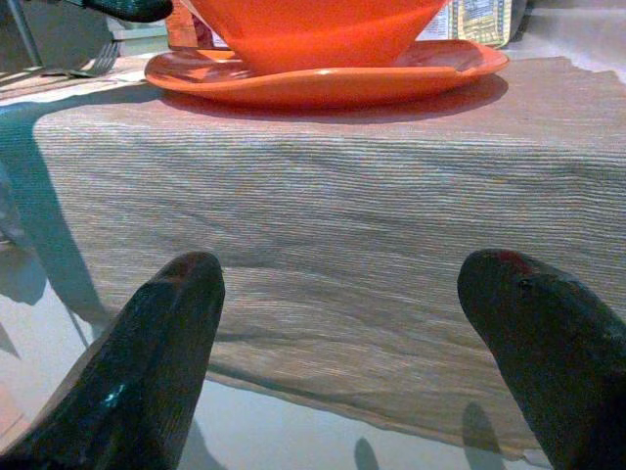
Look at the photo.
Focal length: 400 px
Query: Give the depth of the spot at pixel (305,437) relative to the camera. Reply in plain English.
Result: In camera coordinates, the spot at pixel (305,437) has a depth of 295 millimeters.
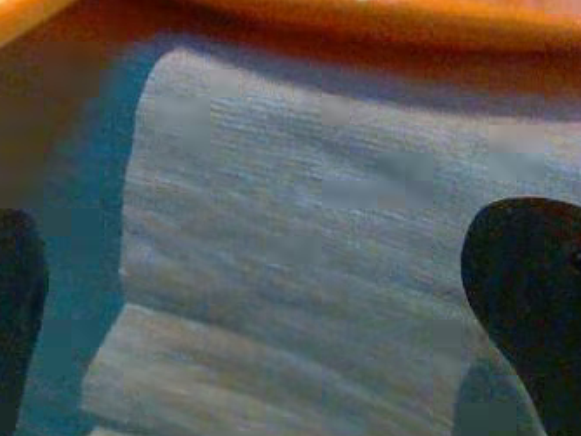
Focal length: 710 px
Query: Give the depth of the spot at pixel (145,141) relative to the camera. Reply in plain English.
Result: In camera coordinates, the spot at pixel (145,141) has a depth of 153 millimeters.
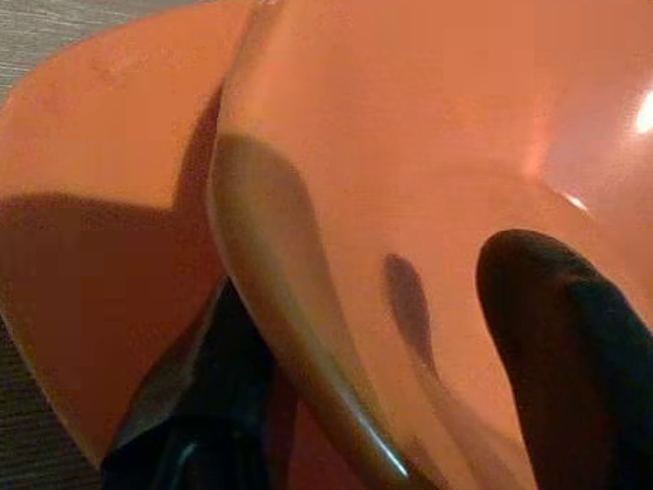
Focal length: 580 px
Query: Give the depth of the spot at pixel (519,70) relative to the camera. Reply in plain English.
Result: In camera coordinates, the spot at pixel (519,70) has a depth of 166 millimeters.
